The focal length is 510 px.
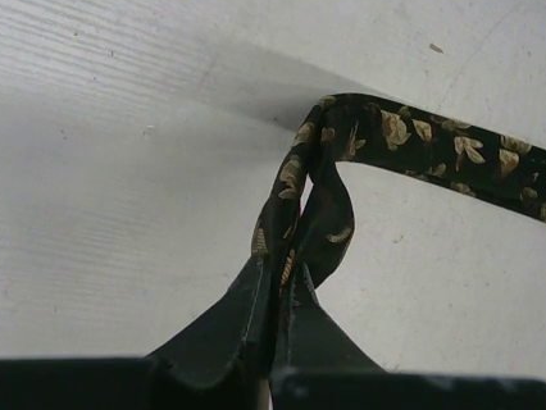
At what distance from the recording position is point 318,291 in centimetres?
33.2

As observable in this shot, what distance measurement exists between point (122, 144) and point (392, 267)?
0.201m

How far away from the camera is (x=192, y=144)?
0.900 ft

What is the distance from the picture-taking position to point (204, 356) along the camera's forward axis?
0.255ft

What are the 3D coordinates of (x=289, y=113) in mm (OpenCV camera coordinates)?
(10, -53, 295)

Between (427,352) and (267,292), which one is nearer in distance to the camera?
(267,292)

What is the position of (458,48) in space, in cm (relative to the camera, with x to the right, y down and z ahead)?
(12.5, -10.6, 33.6)

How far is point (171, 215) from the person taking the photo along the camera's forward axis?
10.95 inches

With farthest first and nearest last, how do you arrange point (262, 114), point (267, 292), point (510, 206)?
point (510, 206)
point (262, 114)
point (267, 292)

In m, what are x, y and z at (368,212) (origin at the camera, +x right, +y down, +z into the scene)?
(0.064, 0.005, 0.334)

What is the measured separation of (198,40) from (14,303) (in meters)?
0.161

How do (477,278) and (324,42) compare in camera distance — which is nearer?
(324,42)

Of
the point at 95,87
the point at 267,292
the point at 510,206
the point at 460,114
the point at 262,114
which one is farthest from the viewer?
the point at 510,206

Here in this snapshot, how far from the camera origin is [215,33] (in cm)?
26.7

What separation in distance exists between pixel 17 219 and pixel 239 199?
0.114 meters

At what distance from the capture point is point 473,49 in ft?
1.121

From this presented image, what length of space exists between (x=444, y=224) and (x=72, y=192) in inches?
9.93

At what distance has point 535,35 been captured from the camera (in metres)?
0.363

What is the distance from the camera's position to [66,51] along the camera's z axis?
24.0 centimetres

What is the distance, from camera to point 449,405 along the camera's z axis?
0.031 meters

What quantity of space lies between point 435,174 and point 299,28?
0.452 feet

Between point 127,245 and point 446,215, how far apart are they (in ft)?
0.740

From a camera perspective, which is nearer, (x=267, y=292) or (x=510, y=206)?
(x=267, y=292)
